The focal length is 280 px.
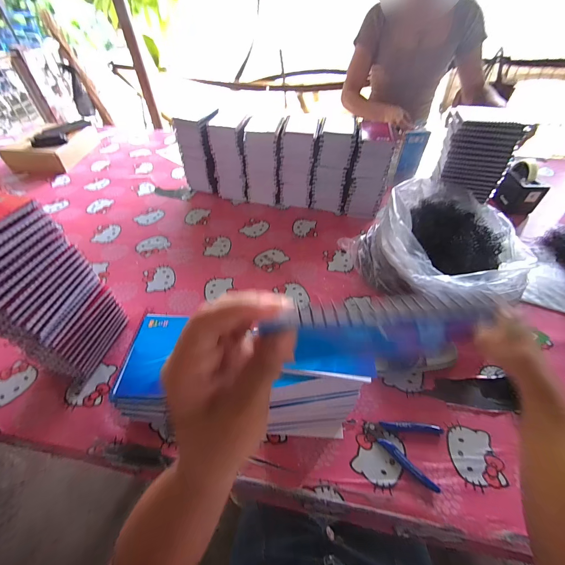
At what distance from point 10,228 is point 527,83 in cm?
221.4

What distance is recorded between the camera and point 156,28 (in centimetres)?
179.6

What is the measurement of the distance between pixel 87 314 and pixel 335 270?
517mm

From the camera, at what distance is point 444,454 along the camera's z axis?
420 millimetres

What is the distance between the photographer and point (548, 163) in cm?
111.7

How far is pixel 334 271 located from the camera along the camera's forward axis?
682 millimetres

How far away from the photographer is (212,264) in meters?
0.70

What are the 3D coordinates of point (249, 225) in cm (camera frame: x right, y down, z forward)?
(-9.5, -16.4, 80.3)

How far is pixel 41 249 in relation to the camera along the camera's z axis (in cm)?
38.2

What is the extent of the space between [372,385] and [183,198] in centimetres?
77.9

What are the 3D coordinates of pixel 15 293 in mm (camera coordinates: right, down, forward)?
(-345, 14, 359)

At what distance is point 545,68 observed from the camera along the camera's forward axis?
143.2 cm

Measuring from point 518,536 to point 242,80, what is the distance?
2127 millimetres

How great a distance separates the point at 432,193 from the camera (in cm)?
68.5

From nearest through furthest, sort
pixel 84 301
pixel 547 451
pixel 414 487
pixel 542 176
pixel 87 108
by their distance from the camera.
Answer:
pixel 547 451
pixel 414 487
pixel 84 301
pixel 542 176
pixel 87 108

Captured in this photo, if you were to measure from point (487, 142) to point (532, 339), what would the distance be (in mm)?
498

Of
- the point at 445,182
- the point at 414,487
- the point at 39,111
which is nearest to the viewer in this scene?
the point at 414,487

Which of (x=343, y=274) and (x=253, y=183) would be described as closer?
(x=343, y=274)

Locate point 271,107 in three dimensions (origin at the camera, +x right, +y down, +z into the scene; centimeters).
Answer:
(-6.7, -105.9, 167.7)

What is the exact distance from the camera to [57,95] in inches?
58.70

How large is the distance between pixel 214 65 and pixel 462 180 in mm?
1810

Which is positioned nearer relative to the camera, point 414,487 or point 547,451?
point 547,451

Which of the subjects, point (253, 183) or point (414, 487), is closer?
point (414, 487)
